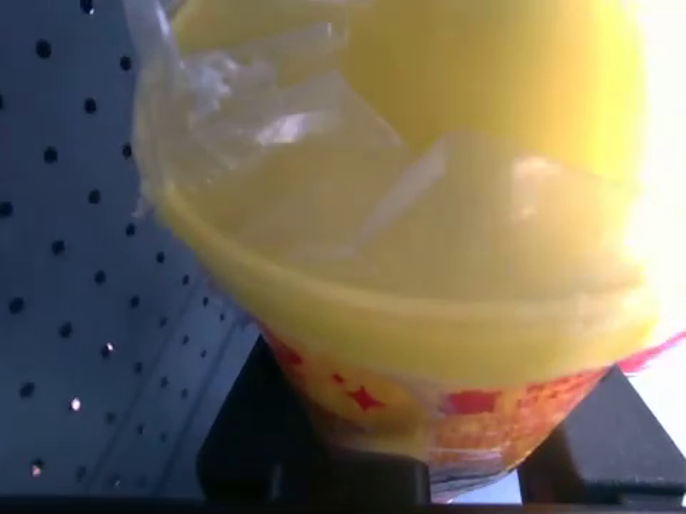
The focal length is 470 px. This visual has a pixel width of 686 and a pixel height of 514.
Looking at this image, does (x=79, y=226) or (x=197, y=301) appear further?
(x=197, y=301)

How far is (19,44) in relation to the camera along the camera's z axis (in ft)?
0.50

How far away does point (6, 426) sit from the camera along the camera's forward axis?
0.17 m

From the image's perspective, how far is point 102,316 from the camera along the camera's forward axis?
0.20 m

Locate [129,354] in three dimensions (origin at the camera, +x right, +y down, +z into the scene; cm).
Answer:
(-9.6, 4.4, 22.1)

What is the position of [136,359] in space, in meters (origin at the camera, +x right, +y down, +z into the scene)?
(-0.095, 0.047, 0.226)

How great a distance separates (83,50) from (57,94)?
0.02m

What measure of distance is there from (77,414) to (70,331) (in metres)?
0.04

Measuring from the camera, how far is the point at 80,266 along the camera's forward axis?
0.19 m

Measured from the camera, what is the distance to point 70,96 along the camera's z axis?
0.17 metres

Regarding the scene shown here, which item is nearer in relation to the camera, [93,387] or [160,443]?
[93,387]

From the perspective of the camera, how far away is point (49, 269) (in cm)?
17.6

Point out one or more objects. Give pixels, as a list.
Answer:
- potato-chip canister [493, 214]

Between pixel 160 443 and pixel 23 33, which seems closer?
pixel 23 33

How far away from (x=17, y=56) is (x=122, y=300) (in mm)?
99

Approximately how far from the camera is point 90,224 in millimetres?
188

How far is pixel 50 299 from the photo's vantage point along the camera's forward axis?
179 mm

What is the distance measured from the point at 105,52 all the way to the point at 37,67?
28 millimetres
